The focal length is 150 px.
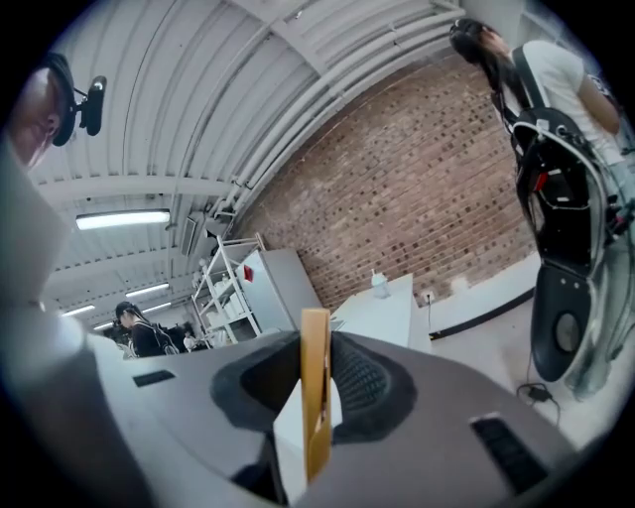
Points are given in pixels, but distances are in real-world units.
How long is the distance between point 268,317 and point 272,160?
1800mm

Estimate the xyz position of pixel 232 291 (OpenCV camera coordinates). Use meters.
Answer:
(-1.287, 0.516, 2.050)

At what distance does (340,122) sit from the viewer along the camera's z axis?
132.3 cm

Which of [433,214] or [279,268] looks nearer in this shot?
[433,214]

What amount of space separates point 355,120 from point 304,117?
0.54 m

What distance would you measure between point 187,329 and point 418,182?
811.9 cm

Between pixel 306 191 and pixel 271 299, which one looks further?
pixel 306 191

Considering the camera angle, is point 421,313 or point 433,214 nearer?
point 433,214

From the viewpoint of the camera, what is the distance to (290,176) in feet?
5.82

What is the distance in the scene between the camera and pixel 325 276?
5.653 ft

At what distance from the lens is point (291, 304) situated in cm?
139.0

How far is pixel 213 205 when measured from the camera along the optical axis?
6.772 feet

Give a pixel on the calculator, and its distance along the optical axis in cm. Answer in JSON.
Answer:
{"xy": [315, 394], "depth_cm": 8.3}

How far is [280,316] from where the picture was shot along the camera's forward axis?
1.33 meters

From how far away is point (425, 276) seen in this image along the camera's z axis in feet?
3.85

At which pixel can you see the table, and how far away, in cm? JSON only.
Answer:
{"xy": [386, 309], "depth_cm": 74.5}

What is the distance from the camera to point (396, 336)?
471mm

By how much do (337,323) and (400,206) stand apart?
1.11 m

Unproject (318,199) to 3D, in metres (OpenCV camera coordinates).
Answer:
(0.007, -0.640, 1.621)
